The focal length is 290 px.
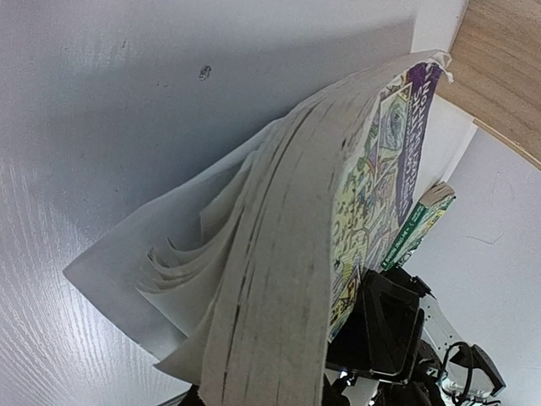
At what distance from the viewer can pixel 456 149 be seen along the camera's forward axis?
0.48m

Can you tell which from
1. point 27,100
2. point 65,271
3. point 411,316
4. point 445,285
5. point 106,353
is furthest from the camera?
point 445,285

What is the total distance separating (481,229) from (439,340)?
37.6cm

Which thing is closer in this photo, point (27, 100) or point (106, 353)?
point (27, 100)

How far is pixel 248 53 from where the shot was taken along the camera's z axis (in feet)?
0.26

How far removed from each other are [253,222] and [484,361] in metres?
0.55

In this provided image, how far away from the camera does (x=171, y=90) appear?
0.235 feet

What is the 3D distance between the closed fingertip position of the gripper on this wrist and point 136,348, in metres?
0.10

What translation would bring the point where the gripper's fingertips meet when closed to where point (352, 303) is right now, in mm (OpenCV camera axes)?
(64, 23, 98)

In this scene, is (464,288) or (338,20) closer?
(338,20)

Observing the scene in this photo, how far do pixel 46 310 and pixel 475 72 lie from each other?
0.31 metres

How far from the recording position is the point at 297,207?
6.5 cm

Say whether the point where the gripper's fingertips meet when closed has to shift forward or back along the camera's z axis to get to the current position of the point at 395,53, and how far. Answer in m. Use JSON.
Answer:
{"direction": "forward", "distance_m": 0.038}

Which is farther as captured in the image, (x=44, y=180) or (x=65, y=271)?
(x=65, y=271)

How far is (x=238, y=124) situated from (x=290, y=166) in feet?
0.11

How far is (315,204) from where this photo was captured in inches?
2.52

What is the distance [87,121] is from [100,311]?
0.270 feet

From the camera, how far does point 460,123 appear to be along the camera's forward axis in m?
0.37

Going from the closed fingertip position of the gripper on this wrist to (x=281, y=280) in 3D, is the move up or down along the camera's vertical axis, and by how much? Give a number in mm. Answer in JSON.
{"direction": "up", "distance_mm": 36}

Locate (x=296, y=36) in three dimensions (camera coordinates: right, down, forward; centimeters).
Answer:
(1.1, -5.4, 8.7)

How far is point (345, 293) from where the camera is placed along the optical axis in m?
0.16

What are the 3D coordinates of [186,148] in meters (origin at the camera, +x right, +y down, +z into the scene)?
(-0.024, -0.015, 0.088)

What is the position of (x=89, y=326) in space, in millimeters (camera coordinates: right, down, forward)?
(-78, 58, 104)

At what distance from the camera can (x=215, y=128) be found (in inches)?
3.56

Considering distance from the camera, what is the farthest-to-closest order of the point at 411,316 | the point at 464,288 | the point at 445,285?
the point at 445,285 > the point at 464,288 > the point at 411,316

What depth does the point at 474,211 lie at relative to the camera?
0.66 m

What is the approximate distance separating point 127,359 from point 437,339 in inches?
22.95
